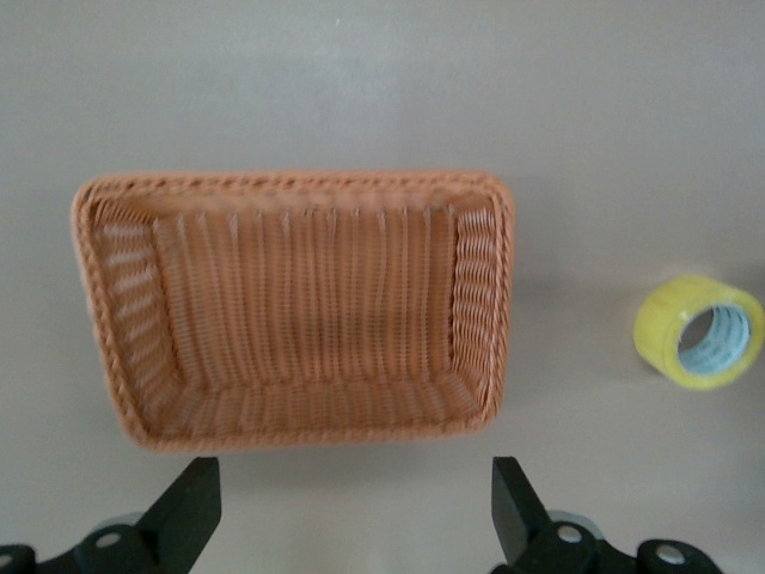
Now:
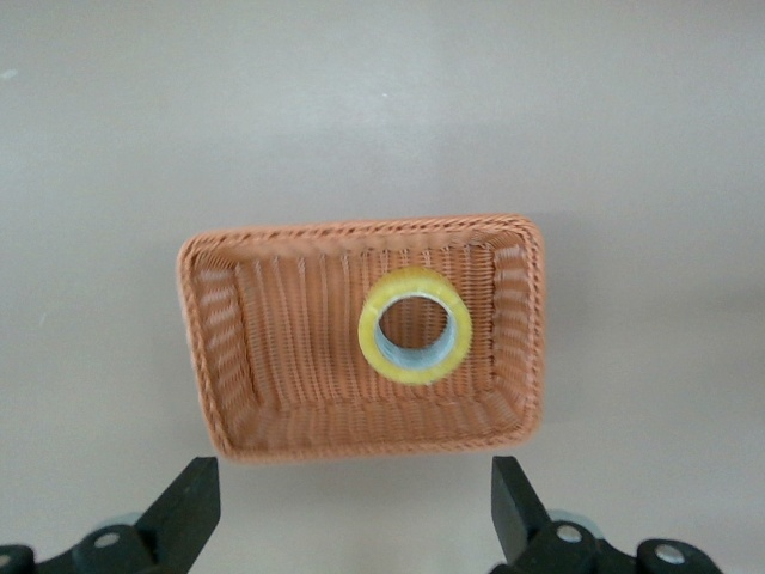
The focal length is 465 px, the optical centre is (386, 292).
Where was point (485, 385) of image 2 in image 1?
[442, 367]
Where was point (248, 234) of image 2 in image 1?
[162, 181]
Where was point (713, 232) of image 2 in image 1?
[691, 206]
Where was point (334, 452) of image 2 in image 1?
[268, 440]
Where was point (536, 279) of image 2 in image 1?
[504, 249]
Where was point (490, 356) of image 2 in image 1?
[449, 335]
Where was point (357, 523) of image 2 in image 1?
[297, 513]
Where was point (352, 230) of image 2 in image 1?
[291, 181]
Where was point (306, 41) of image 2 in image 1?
out of view
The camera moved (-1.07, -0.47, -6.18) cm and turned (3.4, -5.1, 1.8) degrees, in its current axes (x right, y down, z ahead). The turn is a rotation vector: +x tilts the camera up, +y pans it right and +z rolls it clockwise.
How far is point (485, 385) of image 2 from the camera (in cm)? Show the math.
Match in image 1: (442, 367)
Lens distortion: small
Without the rotation = (442, 367) rotated by (-3.4, 5.1, -1.8) degrees = (488, 394)
Shift in y = 394 − 385 = 9 px, too small to triangulate
Depth ≈ 52.9 cm
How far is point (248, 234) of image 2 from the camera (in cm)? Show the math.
Match in image 1: (162, 181)
Lens distortion: small
Without the rotation = (162, 181) rotated by (-3.4, 5.1, -1.8) degrees = (211, 219)
Shift in x = 211 − 248 = -37 px
Pixels from centre = 211 − 386 = -175 px
Depth = (focal length × move right − pixels from centre × move ahead) / shift = (465 × (-1.07) − (-175) × (-6.18)) / (-37) = (-497.55 − 1081.5) / (-37) = -1579.05 / (-37) = 42.7 cm
